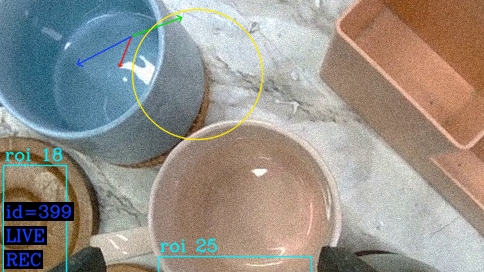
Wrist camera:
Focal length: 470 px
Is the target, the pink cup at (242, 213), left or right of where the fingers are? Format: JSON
{"result": "right"}
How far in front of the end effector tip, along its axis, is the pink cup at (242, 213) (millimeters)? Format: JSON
{"result_mm": 103}
